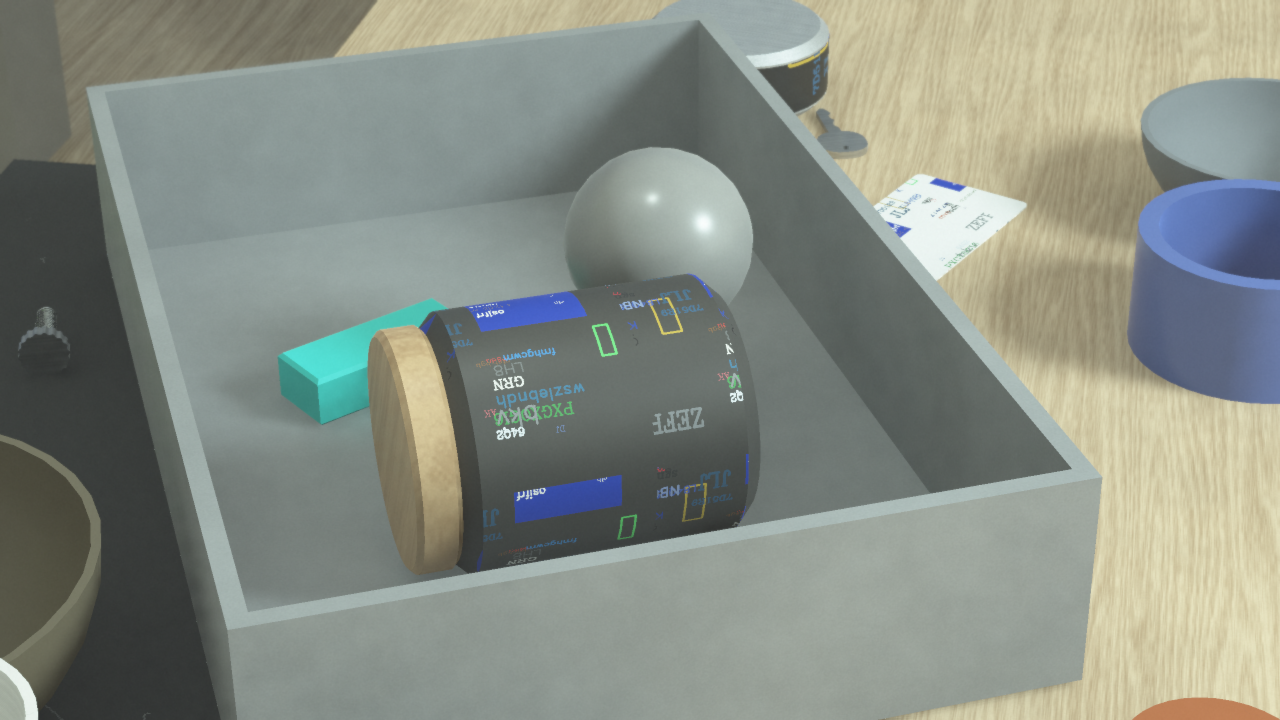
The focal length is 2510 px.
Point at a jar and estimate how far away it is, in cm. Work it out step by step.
Position in the image: (563, 424)
Edge pixels: (376, 454), (754, 391)
Span in pixels = √((754 − 376)² + (454 − 391)²) = 383 px
Actual span ≈ 12.9 cm
Depth = focal length × actual span ÷ span in pixels = 2510 × 12.9 ÷ 383 = 84.5 cm
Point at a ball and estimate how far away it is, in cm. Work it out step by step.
Position in the image: (658, 223)
Edge pixels: (568, 213), (751, 231)
Span in pixels = √((751 − 568)² + (231 − 213)²) = 184 px
Actual span ≈ 6.4 cm
Depth = focal length × actual span ÷ span in pixels = 2510 × 6.4 ÷ 184 = 87.3 cm
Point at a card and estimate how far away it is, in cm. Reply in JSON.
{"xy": [945, 219], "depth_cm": 106.0}
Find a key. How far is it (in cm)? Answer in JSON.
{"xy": [840, 139], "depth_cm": 112.4}
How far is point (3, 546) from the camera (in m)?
0.80
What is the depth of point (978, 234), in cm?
104.8
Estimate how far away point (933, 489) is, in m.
0.87
